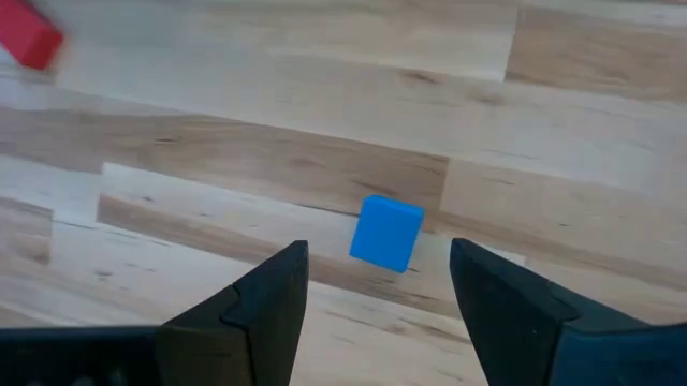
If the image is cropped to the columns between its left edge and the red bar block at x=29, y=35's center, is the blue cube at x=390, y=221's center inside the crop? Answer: no
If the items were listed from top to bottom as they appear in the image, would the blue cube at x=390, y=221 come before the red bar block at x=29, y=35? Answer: no
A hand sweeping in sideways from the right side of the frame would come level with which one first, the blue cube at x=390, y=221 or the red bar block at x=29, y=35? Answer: the blue cube
